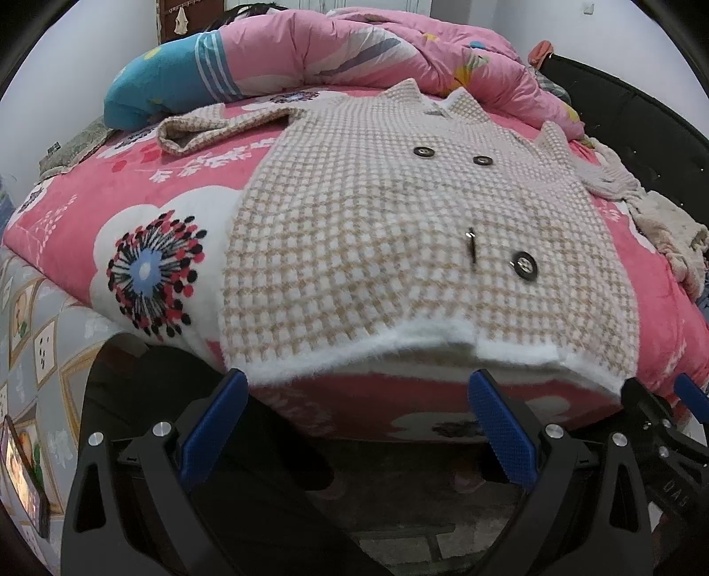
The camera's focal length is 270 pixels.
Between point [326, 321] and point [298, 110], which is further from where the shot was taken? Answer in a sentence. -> Point [298, 110] is the more distant one.
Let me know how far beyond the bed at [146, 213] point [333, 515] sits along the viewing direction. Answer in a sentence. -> It's 24.8 centimeters farther away.
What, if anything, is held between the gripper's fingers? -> The gripper isn't holding anything.
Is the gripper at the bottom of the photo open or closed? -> The gripper is open.
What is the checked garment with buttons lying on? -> A bed with a pink floral cover
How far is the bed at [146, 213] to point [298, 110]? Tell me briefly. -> About 26.2 centimeters, straight-line.
